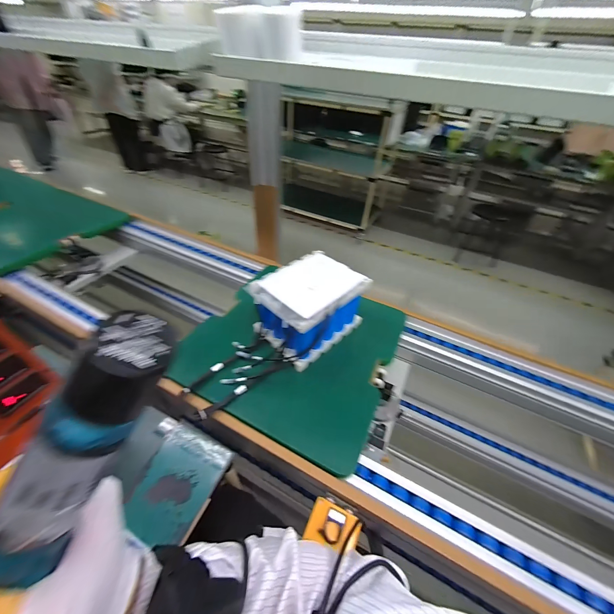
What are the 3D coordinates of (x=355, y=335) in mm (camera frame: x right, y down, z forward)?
(132, 78, 737)

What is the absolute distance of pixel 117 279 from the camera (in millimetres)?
1253

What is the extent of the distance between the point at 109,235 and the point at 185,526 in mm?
1209

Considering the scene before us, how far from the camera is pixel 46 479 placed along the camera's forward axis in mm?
105

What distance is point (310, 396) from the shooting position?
626 millimetres

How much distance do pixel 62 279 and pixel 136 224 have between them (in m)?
0.35

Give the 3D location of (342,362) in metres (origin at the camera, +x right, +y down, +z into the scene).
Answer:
(0.087, 0.137, 0.675)

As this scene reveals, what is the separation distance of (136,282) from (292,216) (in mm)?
1848

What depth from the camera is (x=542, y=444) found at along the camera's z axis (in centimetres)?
147.3

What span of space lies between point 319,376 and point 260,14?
25.86 inches

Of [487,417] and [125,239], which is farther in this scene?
[487,417]

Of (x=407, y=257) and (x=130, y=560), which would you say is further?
(x=407, y=257)

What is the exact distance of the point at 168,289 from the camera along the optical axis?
1.35 m

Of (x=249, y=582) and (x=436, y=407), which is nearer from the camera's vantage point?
(x=249, y=582)

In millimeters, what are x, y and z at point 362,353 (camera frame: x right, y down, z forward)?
(142, 120, 700)

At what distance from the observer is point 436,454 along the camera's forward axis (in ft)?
4.41

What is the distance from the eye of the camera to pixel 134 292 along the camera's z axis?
1.33 metres

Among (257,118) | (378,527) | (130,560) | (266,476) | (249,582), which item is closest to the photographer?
(130,560)

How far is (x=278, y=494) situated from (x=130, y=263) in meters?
1.15

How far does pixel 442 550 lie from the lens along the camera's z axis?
0.47 metres

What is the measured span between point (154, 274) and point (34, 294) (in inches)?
19.72

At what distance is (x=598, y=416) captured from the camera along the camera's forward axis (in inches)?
27.24

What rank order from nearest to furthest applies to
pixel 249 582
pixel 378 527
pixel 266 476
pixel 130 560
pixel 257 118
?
pixel 130 560
pixel 249 582
pixel 378 527
pixel 257 118
pixel 266 476
